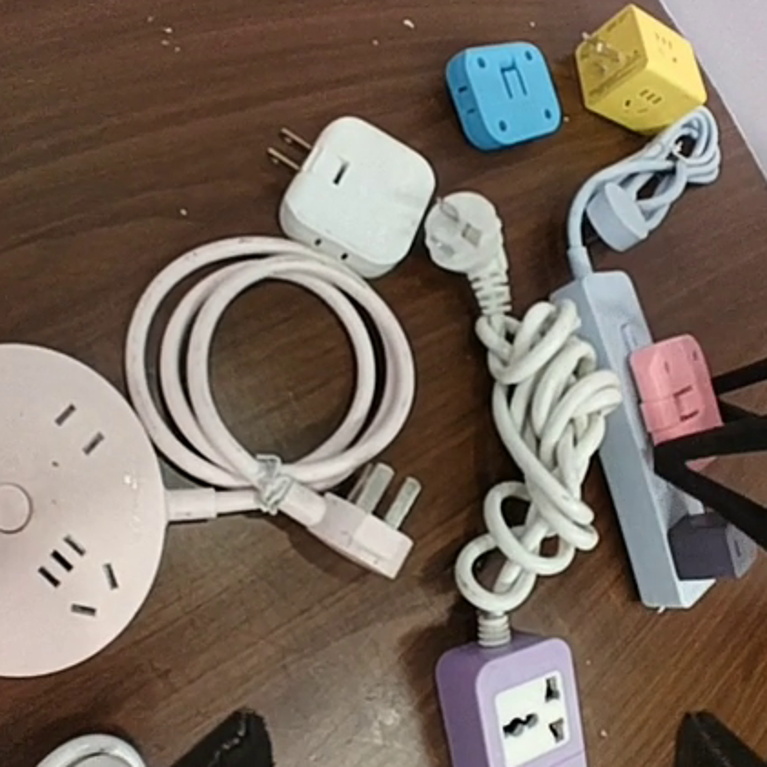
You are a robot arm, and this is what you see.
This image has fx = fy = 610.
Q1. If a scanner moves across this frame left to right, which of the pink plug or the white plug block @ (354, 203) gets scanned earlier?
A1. the white plug block

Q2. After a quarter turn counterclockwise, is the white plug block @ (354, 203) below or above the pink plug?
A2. below

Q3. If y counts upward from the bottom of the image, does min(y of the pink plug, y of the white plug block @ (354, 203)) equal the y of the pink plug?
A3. yes

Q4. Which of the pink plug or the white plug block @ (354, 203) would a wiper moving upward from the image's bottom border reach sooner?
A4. the pink plug

